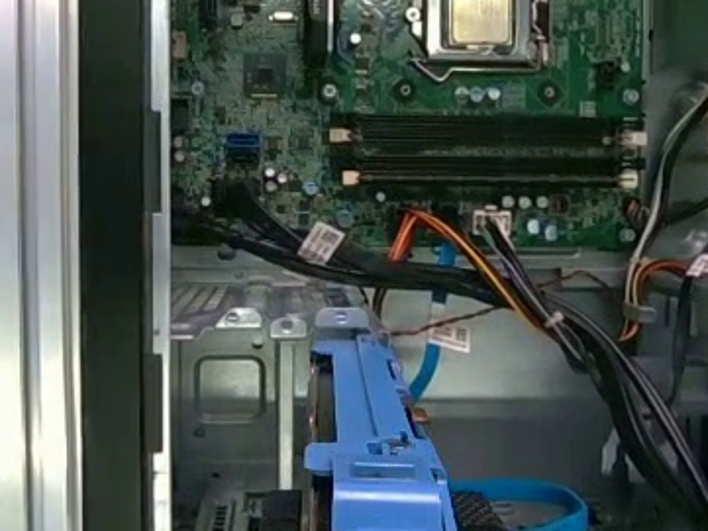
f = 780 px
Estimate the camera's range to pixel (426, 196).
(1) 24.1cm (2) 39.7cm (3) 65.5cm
(2)
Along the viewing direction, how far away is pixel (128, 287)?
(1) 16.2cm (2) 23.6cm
(2)
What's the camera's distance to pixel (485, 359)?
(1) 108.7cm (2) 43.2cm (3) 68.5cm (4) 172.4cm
(2)
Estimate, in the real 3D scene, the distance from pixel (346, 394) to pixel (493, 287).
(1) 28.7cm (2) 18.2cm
(2)
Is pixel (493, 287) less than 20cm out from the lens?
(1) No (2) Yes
(1)
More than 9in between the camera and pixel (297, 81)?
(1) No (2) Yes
(2)
